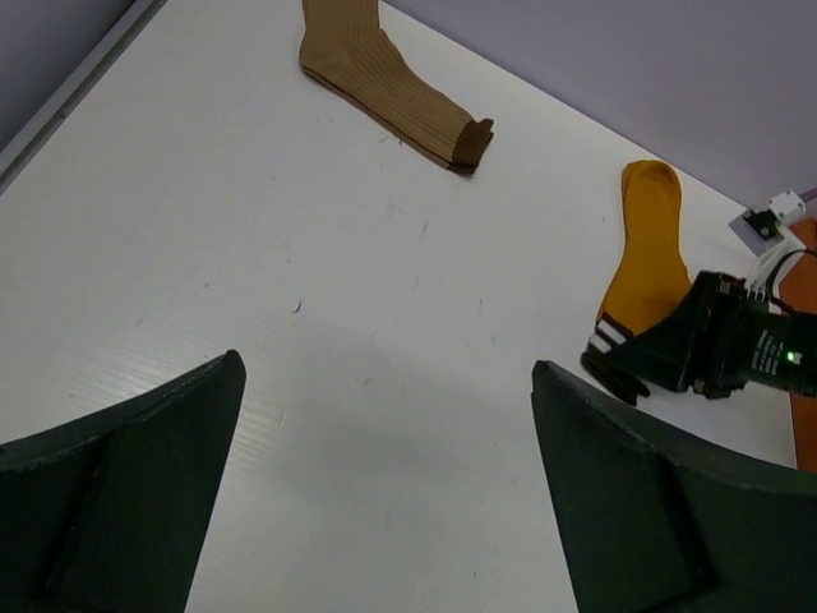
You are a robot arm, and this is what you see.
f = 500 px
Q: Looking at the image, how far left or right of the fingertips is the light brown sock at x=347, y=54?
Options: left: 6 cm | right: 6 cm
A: left: 6 cm
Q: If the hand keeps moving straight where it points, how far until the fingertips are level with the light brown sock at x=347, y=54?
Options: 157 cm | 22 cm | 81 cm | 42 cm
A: 42 cm
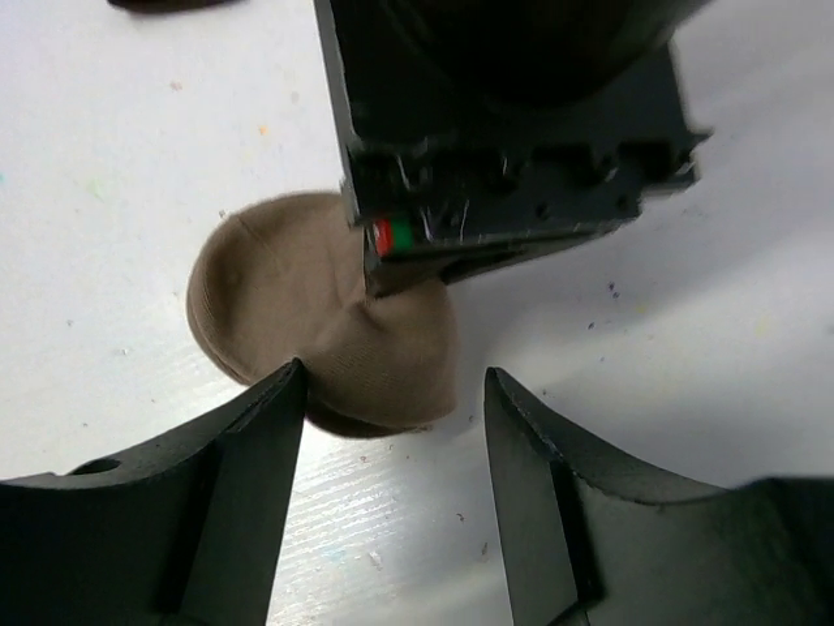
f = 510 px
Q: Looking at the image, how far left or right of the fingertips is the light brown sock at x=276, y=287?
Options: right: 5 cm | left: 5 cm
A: left: 5 cm
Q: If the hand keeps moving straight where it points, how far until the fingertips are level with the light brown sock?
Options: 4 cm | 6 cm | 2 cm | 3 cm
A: 6 cm
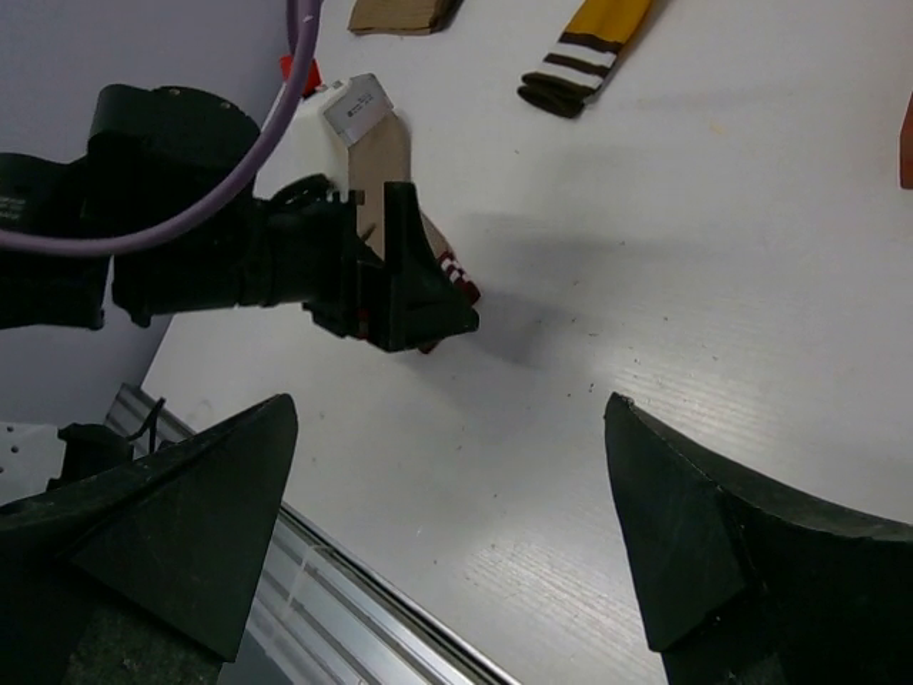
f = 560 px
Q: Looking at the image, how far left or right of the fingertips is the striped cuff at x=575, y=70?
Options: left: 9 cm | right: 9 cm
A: right: 9 cm
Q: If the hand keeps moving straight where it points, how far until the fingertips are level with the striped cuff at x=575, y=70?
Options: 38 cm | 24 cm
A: 38 cm
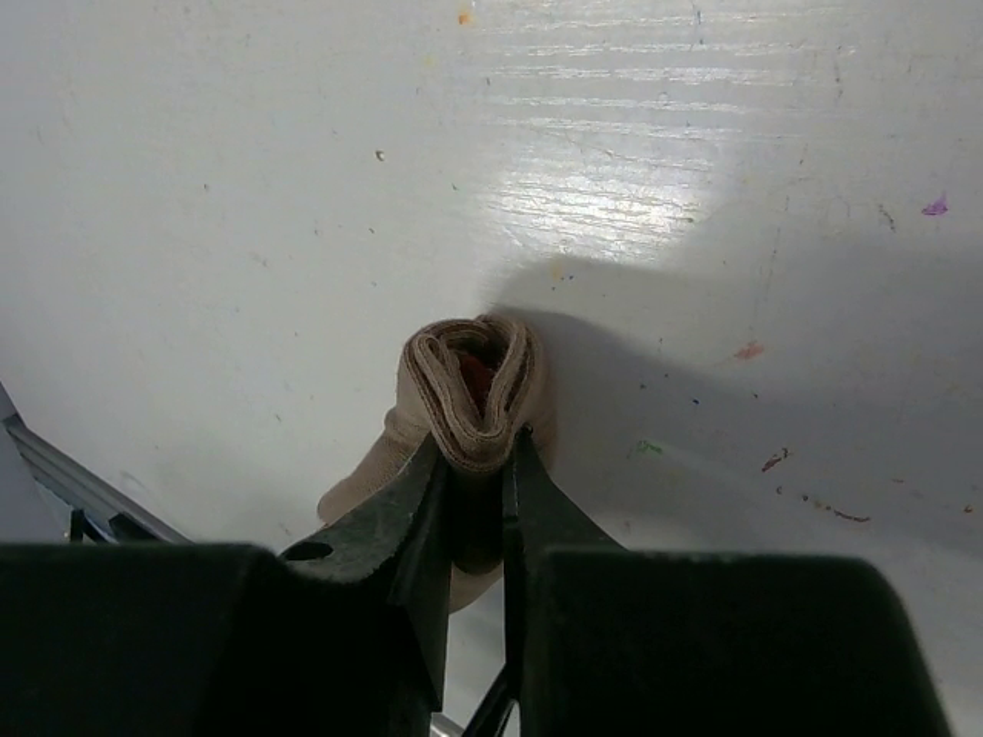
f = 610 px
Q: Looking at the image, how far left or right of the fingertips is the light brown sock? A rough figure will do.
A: Left: 1 cm.
